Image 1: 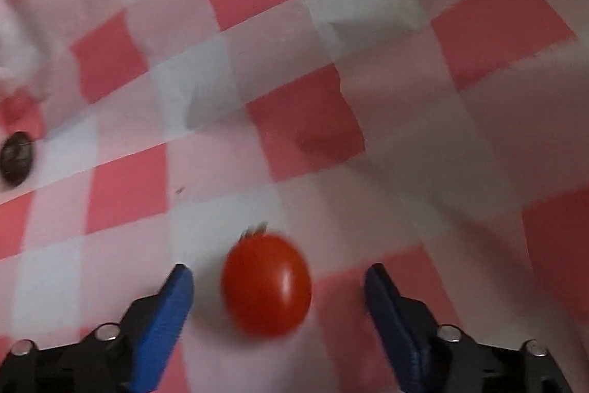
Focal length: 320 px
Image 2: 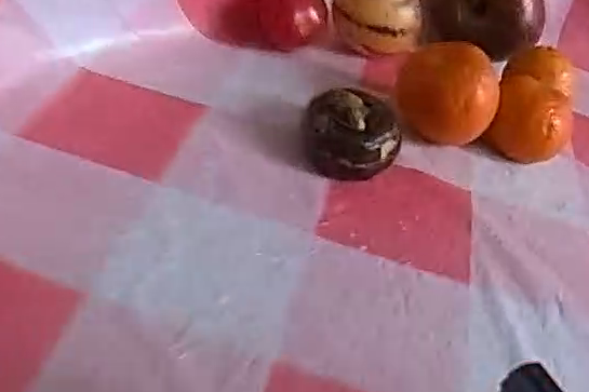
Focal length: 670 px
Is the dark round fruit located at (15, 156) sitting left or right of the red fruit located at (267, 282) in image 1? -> left
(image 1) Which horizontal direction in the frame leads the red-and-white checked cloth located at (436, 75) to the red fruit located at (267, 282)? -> left
